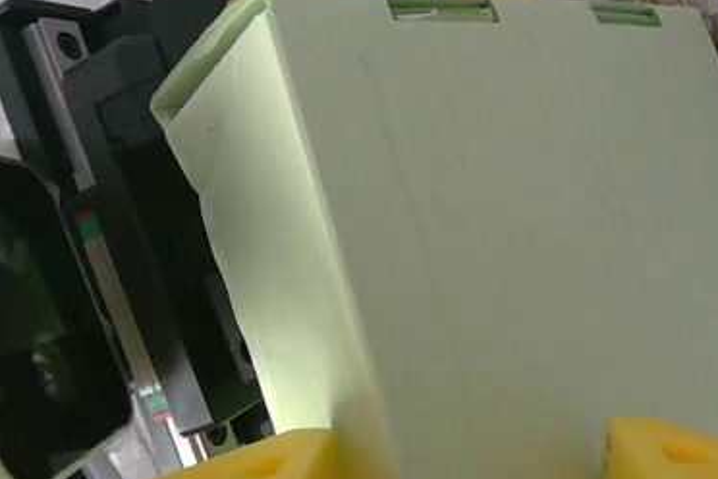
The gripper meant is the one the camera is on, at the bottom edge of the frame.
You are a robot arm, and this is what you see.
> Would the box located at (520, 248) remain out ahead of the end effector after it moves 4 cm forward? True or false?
false
